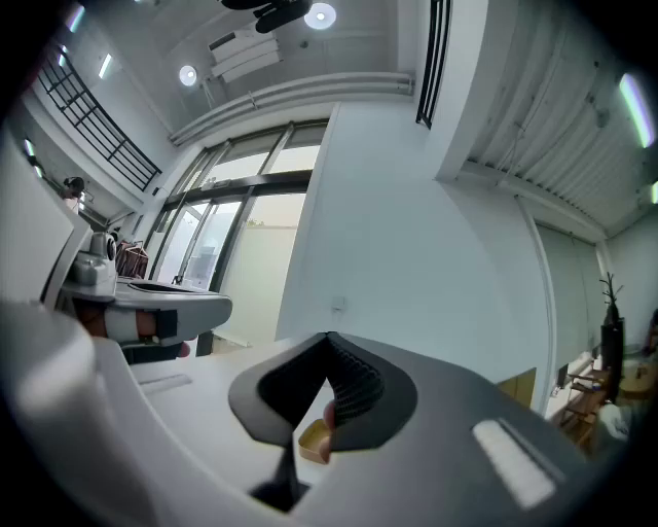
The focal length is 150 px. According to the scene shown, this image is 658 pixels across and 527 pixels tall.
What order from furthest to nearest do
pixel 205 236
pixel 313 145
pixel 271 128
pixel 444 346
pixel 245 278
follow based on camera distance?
pixel 271 128 → pixel 313 145 → pixel 205 236 → pixel 245 278 → pixel 444 346

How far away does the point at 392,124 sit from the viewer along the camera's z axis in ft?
4.78

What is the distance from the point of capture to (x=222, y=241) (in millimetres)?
1546

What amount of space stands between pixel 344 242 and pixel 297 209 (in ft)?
2.56

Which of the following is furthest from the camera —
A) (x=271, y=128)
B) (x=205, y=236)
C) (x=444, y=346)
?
(x=271, y=128)

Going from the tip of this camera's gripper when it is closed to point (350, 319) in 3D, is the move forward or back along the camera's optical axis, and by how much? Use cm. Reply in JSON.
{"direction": "forward", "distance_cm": 76.2}

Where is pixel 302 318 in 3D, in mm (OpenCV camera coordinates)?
(-168, 369, 908)

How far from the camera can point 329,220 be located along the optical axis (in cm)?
110.5

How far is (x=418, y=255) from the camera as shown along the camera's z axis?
3.036ft

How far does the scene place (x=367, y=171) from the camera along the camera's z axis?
1.22 meters

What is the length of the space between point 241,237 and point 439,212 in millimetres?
1888

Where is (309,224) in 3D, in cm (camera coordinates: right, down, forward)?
(-14.6, -24.5, 110.7)

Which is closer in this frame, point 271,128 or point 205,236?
point 205,236

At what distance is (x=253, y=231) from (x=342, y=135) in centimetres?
145.5

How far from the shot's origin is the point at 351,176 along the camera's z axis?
122.3cm

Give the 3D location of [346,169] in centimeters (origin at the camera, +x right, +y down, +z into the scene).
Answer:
(15.0, -79.0, 125.8)

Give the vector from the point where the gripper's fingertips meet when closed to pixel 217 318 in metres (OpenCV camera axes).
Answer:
(-0.073, -0.010, -0.015)

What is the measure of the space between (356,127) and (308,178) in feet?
2.92

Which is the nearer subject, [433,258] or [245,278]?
[433,258]

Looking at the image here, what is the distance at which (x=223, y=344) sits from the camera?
1.26 metres

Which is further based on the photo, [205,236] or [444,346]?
[205,236]

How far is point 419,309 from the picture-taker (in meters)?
0.82

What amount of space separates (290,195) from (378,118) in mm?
1513

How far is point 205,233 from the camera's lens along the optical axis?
1.66 meters

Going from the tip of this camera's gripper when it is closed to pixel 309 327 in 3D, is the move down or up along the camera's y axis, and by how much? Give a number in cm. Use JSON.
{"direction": "down", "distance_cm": 36.5}

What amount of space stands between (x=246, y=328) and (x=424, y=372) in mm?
1555

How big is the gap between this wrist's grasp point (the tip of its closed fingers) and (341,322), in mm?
832
